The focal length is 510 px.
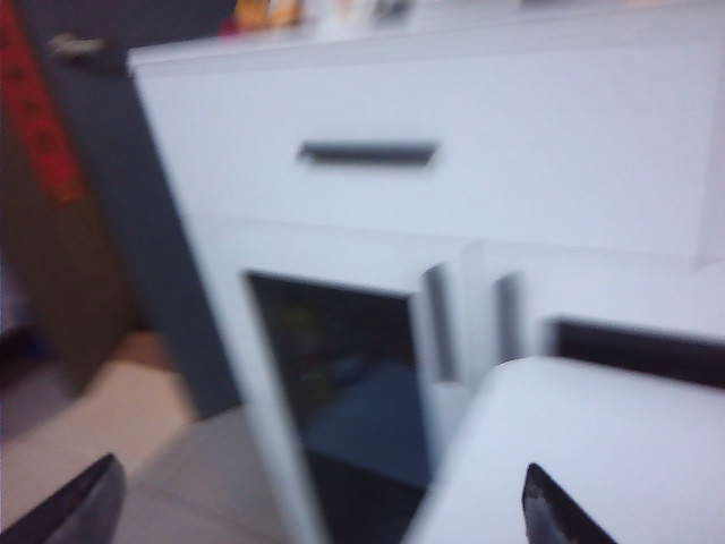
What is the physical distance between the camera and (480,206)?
47.9 cm

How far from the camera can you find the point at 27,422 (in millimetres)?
1849

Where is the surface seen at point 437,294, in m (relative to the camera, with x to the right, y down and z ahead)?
(0.073, 0.025, 0.545)

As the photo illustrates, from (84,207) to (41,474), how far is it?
91.5 cm

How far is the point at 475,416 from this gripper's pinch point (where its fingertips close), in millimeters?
384

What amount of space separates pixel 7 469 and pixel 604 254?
1.938 meters

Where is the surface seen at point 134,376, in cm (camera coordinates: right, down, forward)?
(-90.2, 40.9, 198.8)

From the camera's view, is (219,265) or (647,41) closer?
(647,41)

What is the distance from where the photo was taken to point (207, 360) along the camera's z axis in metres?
1.590

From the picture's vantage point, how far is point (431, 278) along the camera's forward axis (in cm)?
53.8

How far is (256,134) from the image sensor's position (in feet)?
1.856

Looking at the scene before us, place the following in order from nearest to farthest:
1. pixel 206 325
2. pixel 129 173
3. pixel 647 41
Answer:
pixel 647 41, pixel 129 173, pixel 206 325

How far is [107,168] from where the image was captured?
49.79 inches

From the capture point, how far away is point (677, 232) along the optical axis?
0.408 meters

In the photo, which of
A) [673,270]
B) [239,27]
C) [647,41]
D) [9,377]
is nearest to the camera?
[647,41]

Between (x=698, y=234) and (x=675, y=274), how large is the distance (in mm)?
39

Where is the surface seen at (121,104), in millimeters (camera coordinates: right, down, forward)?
(-582, -390, 1220)

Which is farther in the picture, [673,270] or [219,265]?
[219,265]

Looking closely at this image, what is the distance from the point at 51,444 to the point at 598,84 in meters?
1.956

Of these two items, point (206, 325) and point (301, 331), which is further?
point (206, 325)

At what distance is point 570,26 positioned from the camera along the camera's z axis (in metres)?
0.380

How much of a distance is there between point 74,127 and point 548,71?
116.7 cm

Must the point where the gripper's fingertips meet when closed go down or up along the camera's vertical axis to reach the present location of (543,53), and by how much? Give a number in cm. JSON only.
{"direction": "up", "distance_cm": 20.3}

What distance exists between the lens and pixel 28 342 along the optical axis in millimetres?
2320

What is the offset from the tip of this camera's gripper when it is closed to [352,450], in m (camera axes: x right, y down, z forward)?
(-0.016, 0.240, 0.699)

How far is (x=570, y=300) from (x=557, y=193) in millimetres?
107

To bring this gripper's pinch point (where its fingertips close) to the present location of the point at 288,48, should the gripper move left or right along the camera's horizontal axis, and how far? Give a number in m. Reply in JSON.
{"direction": "left", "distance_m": 0.069}
